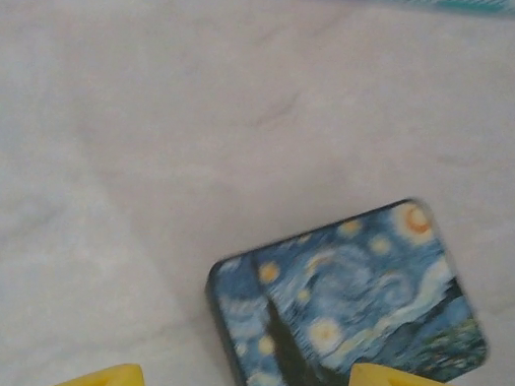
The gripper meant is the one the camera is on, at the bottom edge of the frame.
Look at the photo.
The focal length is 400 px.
distance from fingertips to the tin located at (346,319)?
a. 18.9 centimeters
b. 34.4 centimeters
Answer: a. 18.9 centimeters
